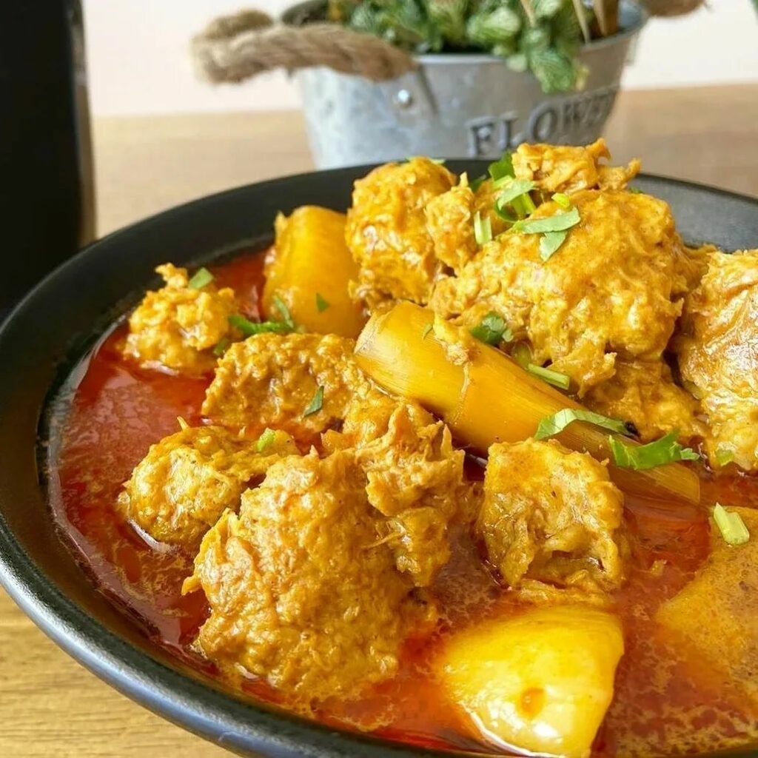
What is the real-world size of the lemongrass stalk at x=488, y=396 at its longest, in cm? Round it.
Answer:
8
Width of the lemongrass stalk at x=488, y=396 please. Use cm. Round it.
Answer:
2
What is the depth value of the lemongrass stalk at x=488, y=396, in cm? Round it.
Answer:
31
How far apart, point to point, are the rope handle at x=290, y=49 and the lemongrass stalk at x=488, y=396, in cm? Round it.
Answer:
16
